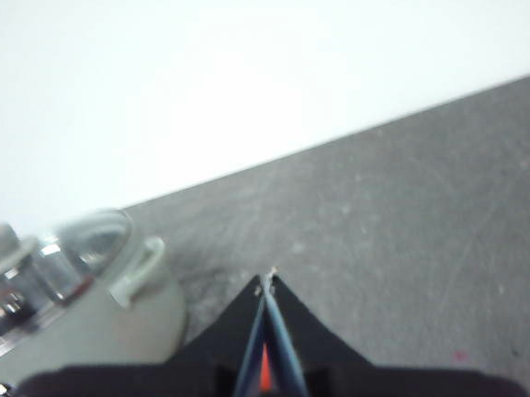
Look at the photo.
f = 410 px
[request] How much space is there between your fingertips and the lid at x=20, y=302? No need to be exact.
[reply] 17 inches.
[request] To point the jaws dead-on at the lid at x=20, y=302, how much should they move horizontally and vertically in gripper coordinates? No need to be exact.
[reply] 11 inches to the left, 8 inches down.
